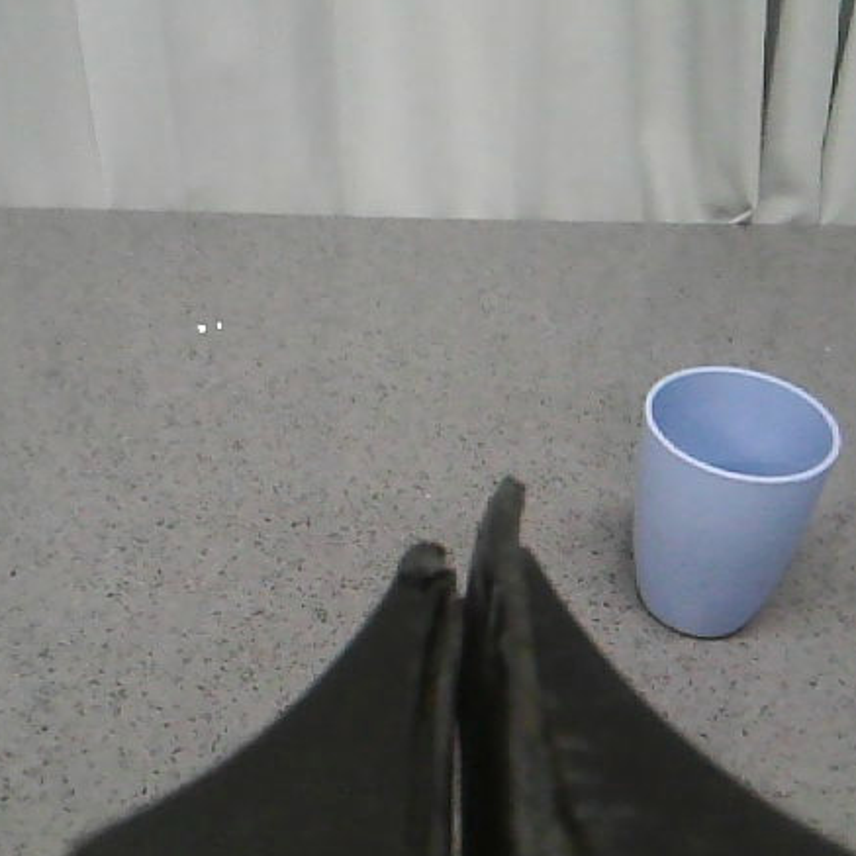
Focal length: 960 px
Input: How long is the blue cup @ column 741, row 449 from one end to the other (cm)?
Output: 12 centimetres, roughly.
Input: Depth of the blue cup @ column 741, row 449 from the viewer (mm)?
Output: Depth: 439 millimetres.
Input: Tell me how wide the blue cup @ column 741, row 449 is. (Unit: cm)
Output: I'd put it at 7 centimetres.
